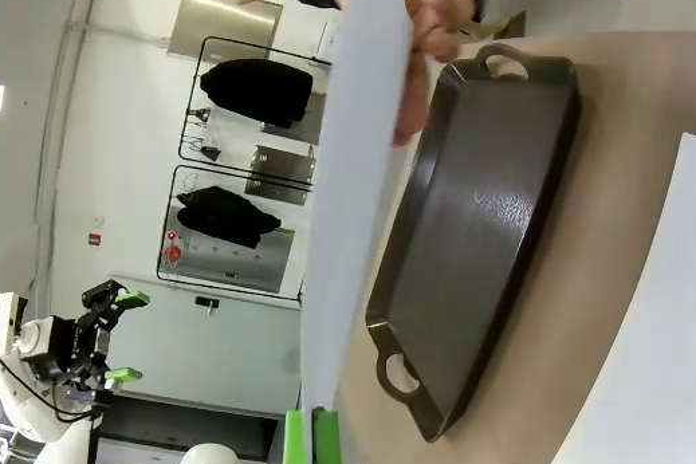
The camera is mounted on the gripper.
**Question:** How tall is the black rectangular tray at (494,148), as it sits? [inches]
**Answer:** 1.0 inches

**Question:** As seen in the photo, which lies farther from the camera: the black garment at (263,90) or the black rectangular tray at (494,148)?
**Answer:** the black garment

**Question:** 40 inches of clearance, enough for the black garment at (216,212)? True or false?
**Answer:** true

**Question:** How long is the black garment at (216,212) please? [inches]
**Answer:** 33.1 inches

